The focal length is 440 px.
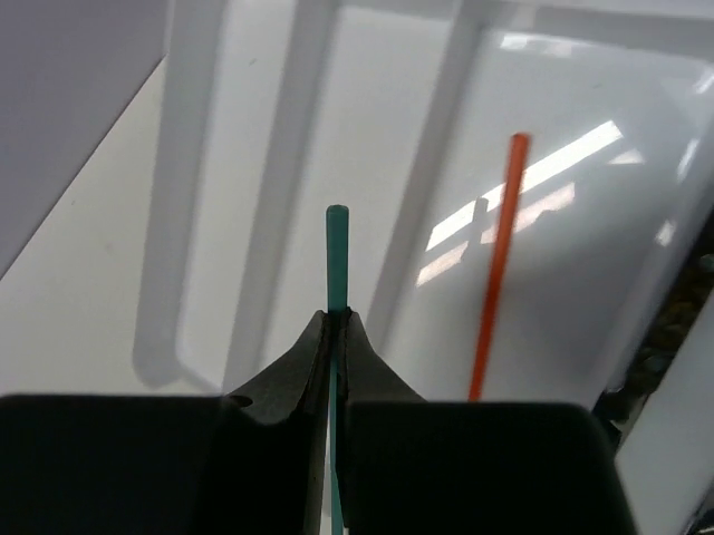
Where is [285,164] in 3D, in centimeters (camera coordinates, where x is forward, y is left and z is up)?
(24.2, 4.0, 6.1)

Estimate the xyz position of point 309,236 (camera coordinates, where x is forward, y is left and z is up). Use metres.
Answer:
(0.260, 0.028, 0.022)

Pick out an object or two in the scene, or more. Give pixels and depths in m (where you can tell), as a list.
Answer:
- clear divided tray (446, 134)
- orange stick (493, 273): 0.214 m
- thin teal stick (337, 251): 0.141 m

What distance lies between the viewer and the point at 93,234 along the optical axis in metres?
0.367

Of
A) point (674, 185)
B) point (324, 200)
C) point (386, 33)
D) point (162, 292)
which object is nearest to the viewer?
point (674, 185)

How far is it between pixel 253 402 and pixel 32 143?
1.087 ft

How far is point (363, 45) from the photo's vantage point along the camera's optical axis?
22.6 centimetres

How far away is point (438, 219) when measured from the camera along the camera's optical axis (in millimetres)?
222

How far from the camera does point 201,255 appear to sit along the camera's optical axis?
30.6 cm

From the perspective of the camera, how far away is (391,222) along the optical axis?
0.234 meters

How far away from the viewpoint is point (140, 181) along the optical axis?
0.329 m

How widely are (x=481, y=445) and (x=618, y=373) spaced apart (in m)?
0.197

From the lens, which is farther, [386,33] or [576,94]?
[386,33]

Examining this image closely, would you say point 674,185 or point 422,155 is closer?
point 674,185

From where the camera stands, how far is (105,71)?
0.281m

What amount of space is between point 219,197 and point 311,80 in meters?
0.102

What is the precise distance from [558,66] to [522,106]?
21mm

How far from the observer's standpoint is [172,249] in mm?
297
